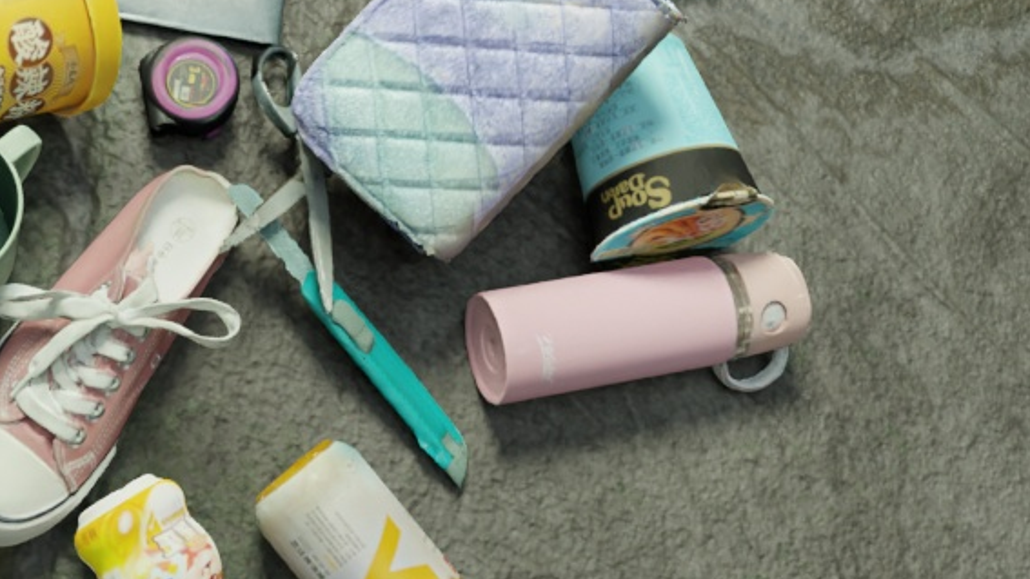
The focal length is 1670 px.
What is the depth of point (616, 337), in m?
0.94
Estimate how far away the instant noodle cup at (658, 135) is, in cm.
99.3
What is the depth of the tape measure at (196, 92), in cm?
97.1
